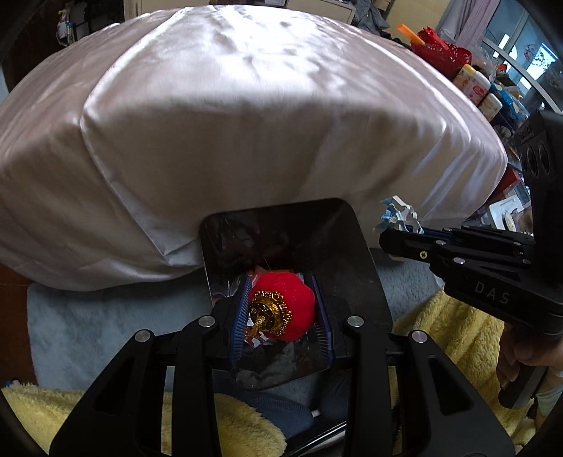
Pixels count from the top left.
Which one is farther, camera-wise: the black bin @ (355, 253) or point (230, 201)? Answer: black bin @ (355, 253)
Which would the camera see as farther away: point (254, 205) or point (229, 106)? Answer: point (254, 205)
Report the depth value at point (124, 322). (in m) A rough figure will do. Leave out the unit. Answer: 0.33
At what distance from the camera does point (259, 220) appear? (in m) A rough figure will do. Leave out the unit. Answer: 0.28
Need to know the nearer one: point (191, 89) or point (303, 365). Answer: point (191, 89)
